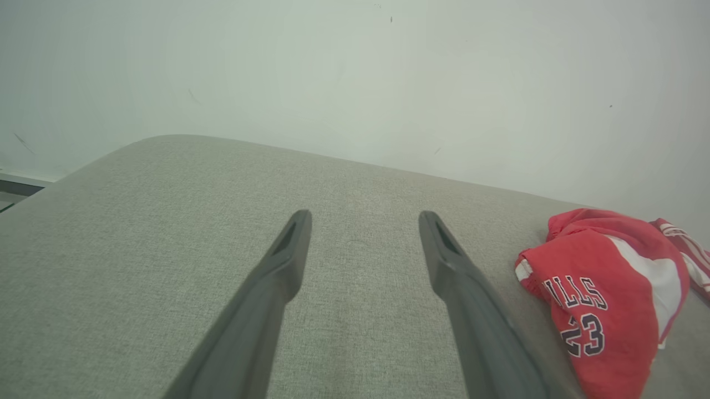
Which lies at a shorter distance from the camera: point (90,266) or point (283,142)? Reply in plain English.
Point (90,266), I think.
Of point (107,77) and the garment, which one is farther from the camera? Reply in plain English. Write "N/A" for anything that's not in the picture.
Point (107,77), I'd say.
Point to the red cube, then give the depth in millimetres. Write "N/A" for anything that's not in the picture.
N/A
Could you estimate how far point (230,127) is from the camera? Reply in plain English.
Somewhere near 626 mm.
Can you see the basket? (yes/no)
no
